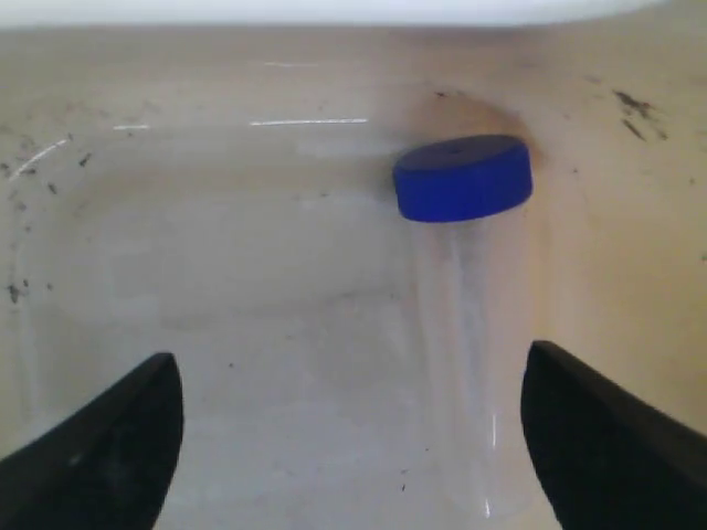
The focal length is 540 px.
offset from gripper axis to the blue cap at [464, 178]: 26 mm to the right, 43 mm up
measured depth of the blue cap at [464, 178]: 121 mm
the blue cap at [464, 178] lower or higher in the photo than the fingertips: higher
